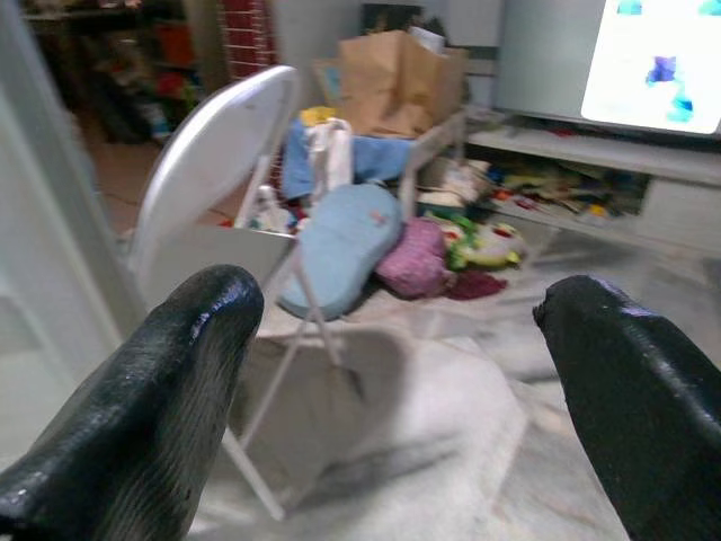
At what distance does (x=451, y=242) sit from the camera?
4.649 feet

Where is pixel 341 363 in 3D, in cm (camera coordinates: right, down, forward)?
(-4.3, 24.2, 115.3)

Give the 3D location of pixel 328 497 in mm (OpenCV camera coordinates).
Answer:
(-58, 443, 871)

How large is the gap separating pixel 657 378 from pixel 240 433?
102.8 cm

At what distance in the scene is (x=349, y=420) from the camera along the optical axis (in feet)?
3.299

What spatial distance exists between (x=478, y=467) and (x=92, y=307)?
76.0 cm

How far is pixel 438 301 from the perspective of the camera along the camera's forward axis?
1.343 meters

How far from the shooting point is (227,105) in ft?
1.720

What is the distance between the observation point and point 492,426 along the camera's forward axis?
97.8cm

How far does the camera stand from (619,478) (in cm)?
7.7

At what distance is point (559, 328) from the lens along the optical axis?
9.6 cm

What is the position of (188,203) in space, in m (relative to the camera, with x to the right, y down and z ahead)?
(-0.218, -0.083, 0.578)

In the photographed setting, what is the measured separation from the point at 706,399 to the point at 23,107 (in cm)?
51.0

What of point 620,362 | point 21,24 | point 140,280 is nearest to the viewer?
point 620,362

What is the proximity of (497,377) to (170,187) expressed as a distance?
87.7 centimetres

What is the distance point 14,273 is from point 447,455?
0.811 m

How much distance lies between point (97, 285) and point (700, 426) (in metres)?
0.550

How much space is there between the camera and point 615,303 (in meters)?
0.081

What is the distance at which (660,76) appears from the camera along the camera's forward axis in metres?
1.393

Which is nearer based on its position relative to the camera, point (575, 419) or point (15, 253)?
point (575, 419)

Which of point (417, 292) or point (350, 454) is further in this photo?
point (417, 292)

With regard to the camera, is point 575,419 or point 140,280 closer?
point 575,419

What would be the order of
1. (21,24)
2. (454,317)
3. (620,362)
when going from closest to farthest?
(620,362) < (21,24) < (454,317)
